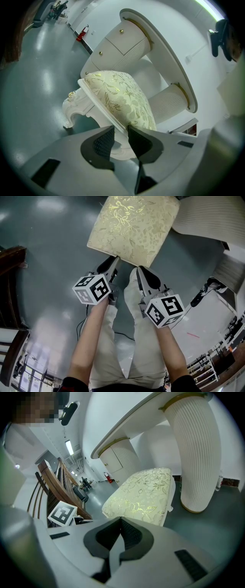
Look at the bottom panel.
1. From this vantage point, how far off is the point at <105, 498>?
Approx. 155.3 centimetres.
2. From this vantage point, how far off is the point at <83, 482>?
Approx. 391.6 centimetres.
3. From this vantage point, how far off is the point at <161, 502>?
Approx. 13.2 centimetres.
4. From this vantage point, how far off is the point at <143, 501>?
Approx. 16.1 centimetres.
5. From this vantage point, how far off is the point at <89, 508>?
Approx. 158.0 centimetres.
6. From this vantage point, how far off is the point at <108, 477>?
Approx. 217.0 centimetres.
